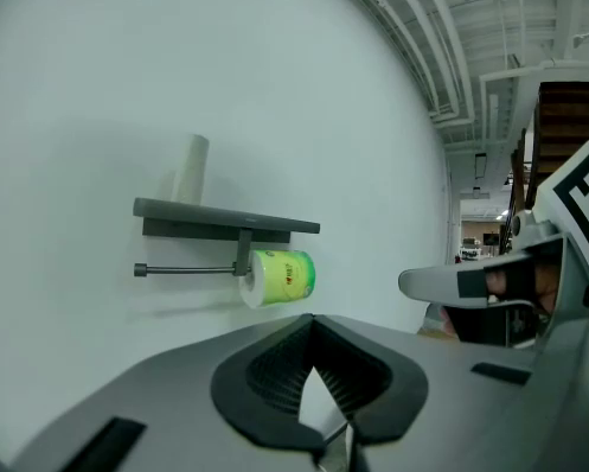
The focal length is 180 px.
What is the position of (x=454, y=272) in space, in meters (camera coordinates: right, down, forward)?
(0.096, 0.023, 0.083)

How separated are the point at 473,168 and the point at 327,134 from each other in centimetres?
394.7

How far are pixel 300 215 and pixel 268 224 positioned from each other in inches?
6.60

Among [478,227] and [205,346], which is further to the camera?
[478,227]

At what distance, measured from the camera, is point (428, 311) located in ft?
5.00

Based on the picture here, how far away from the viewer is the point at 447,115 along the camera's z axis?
54.83 inches

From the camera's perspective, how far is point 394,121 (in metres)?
0.77

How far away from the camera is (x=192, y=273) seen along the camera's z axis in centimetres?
22.5

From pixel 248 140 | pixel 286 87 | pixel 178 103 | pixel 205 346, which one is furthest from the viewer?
pixel 286 87

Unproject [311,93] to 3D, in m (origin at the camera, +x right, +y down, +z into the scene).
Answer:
(0.037, -0.388, 0.405)

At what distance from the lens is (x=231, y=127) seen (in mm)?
301

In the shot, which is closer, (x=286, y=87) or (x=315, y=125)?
(x=286, y=87)

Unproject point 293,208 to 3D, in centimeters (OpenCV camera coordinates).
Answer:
(-0.3, -6.4, 40.4)

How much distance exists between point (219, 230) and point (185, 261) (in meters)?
0.08

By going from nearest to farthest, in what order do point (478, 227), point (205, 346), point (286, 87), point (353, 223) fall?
point (205, 346), point (286, 87), point (353, 223), point (478, 227)

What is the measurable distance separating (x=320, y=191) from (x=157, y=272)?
38.5 centimetres

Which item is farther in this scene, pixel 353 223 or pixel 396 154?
pixel 396 154

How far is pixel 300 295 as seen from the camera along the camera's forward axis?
0.29 meters

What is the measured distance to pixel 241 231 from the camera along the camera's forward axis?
25.2cm

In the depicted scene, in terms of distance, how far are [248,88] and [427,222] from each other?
4.940 feet

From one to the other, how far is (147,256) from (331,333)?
0.29 m

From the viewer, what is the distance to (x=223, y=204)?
0.31 metres

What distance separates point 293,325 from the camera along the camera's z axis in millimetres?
97
